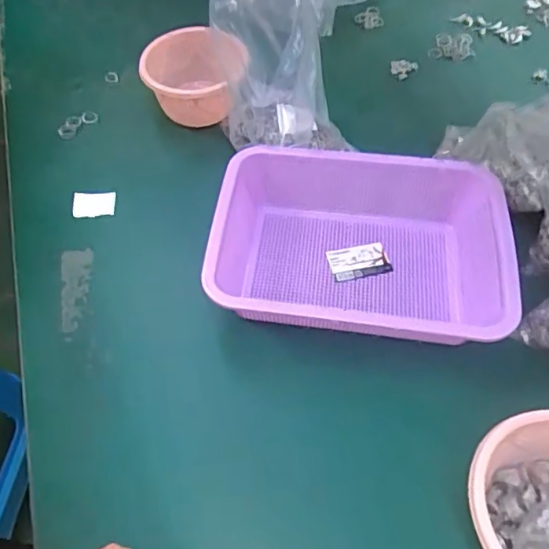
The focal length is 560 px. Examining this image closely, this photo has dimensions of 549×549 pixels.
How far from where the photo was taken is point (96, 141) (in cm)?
78.4

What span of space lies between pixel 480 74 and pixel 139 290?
636 mm

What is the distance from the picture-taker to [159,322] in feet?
2.052

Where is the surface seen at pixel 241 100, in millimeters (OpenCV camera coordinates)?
(-44, -232, 729)

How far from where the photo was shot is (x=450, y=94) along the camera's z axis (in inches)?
35.21

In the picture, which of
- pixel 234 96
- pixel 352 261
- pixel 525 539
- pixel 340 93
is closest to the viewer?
pixel 525 539

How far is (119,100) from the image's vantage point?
85.4cm

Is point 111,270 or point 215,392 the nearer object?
point 215,392

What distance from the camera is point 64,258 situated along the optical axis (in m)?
0.662

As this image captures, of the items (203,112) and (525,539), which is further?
(203,112)

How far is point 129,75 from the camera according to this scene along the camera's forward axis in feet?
2.885

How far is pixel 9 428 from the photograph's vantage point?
113.0 cm

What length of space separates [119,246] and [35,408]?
0.699 ft

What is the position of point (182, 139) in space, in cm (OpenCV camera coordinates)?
(-13.4, -19.6, 79.4)

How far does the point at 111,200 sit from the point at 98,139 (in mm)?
127

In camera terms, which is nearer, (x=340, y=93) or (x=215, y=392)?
(x=215, y=392)

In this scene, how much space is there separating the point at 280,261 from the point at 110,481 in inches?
11.57

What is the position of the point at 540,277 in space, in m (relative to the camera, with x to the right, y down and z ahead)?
(0.296, 0.002, 0.654)

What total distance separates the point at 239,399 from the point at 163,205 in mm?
268

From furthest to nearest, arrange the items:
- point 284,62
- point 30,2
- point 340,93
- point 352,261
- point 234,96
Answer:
1. point 30,2
2. point 340,93
3. point 234,96
4. point 352,261
5. point 284,62

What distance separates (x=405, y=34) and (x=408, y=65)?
3.32 inches

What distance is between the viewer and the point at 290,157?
2.136 feet

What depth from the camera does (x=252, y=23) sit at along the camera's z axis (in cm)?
86.7
